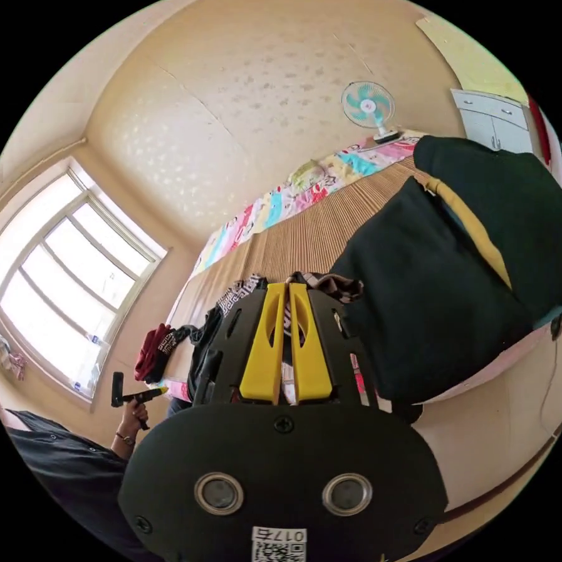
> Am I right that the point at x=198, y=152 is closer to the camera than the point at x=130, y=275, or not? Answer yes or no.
Yes
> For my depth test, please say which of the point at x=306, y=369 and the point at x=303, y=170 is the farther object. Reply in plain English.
Of the point at x=306, y=369 and the point at x=303, y=170, the camera is farther from the point at x=303, y=170.
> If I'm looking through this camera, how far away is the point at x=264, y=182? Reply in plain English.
The z-distance from the camera to the point at x=264, y=182 is 1.51 m.
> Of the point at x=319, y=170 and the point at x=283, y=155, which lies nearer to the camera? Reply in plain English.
Depth-wise, of the point at x=319, y=170 and the point at x=283, y=155, the nearer is the point at x=319, y=170.
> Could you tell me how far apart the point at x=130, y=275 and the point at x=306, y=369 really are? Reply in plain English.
Between the point at x=130, y=275 and the point at x=306, y=369, the distance is 2.18 m.
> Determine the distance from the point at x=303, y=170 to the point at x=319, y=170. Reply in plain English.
Going straight from the point at x=303, y=170 to the point at x=319, y=170 covers 0.15 m.
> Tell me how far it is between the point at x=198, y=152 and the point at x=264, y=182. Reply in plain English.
The point at x=264, y=182 lies at a distance from the point at x=198, y=152 of about 0.70 m.
